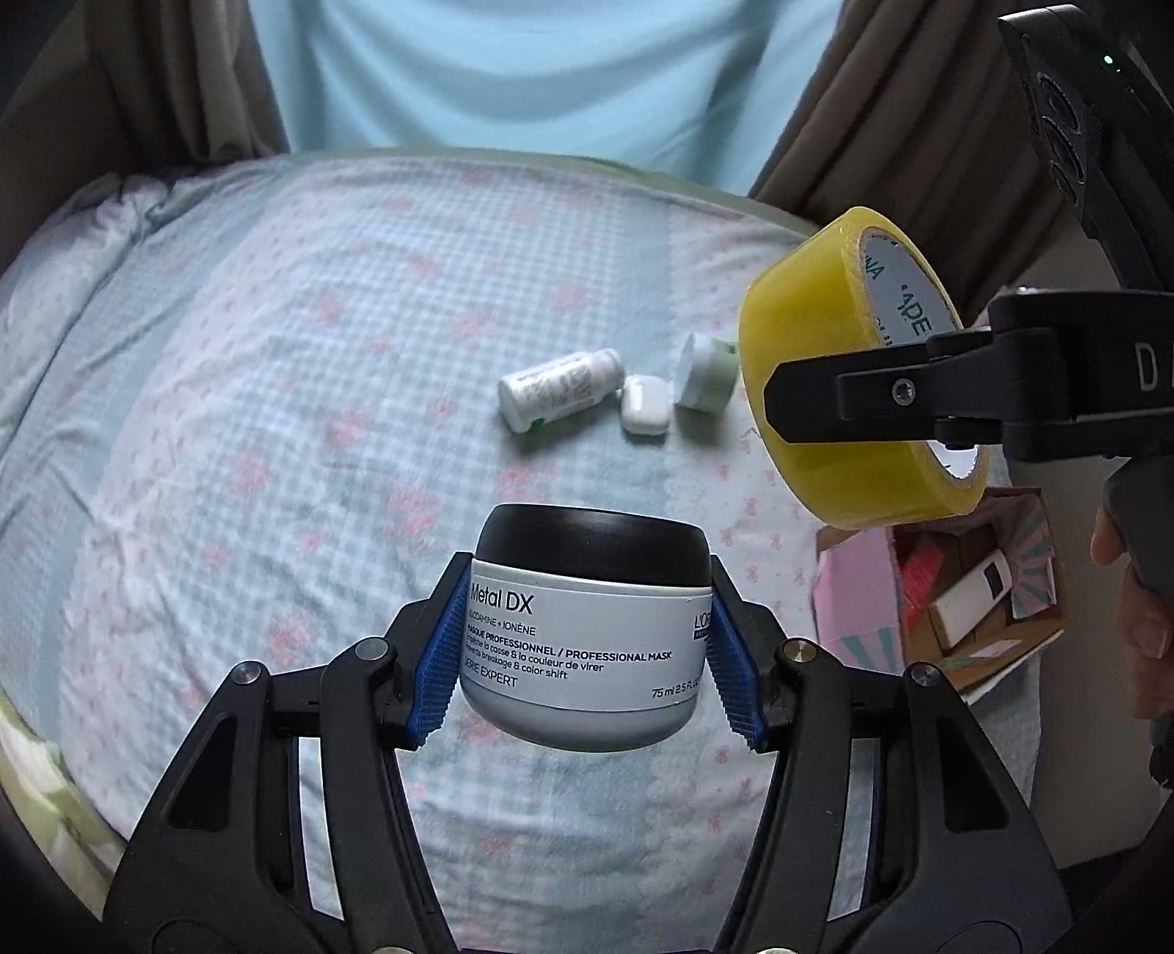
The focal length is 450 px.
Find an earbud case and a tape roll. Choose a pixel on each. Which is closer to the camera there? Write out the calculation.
Earbud case: pixel (644, 416), depth ≈ 39.6 cm
Tape roll: pixel (814, 311), depth ≈ 9.6 cm
Comparison: 9.6 < 39.6
Closer to the camera: tape roll
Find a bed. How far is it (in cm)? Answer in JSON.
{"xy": [293, 309], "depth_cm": 40.8}
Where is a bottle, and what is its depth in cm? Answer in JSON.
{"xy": [557, 396], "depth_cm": 36.8}
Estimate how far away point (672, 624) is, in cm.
7.8
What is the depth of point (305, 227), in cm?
47.1
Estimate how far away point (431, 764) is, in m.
0.245
